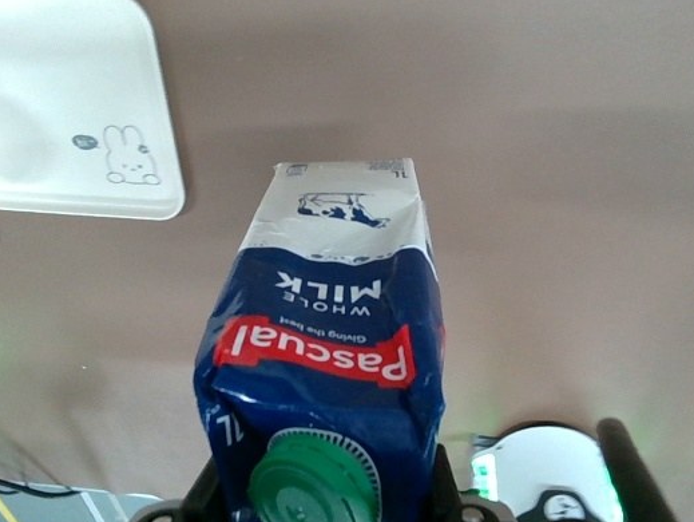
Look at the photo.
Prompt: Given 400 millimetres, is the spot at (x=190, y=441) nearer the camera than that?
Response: No.

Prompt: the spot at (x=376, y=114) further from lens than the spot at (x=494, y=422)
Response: No.

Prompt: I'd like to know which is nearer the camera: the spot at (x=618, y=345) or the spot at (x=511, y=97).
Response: The spot at (x=511, y=97).

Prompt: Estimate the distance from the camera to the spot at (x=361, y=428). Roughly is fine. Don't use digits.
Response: One hundred thirteen millimetres.

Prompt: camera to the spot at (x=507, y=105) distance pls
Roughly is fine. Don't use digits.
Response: Four hundred fifty-three millimetres.

